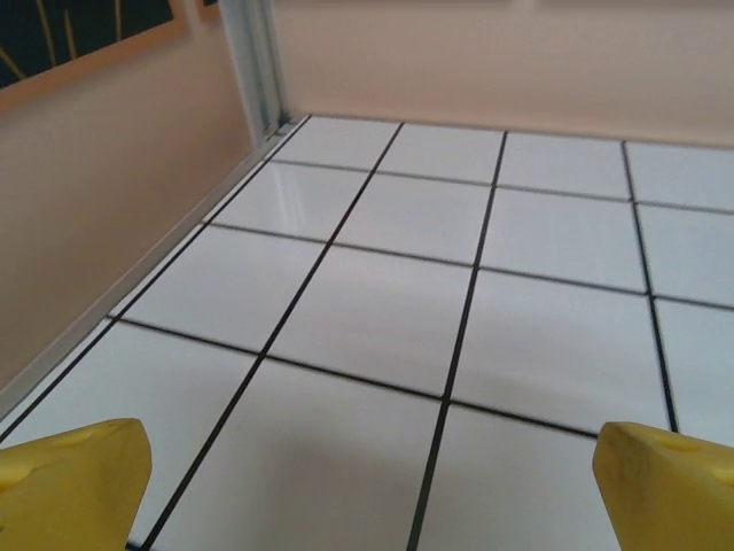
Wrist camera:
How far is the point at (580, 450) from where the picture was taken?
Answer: Approx. 195 mm.
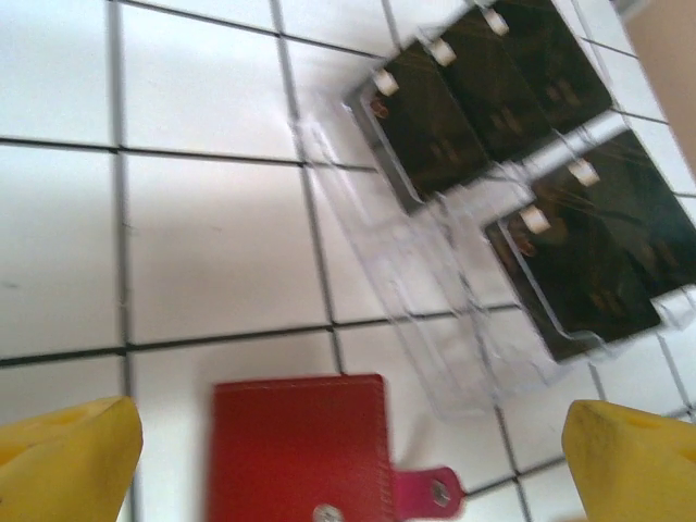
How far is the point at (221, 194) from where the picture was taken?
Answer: Approx. 230 mm.
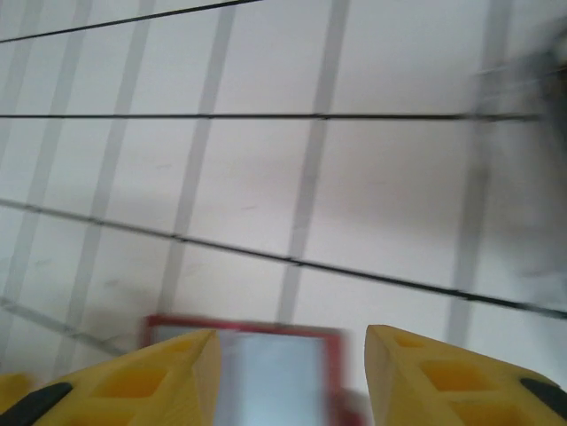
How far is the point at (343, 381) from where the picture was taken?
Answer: Approx. 204 mm.
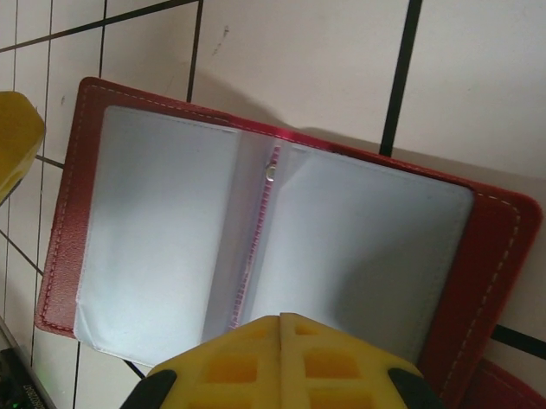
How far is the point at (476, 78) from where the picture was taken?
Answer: Approx. 86 mm.
